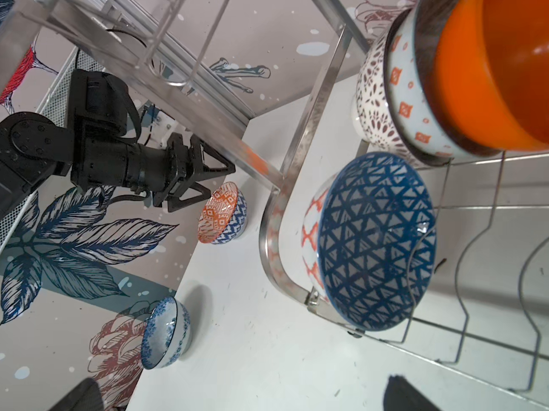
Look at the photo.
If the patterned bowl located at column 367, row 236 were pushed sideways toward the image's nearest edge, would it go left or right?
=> right
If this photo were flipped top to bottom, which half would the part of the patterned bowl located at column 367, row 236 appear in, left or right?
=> right
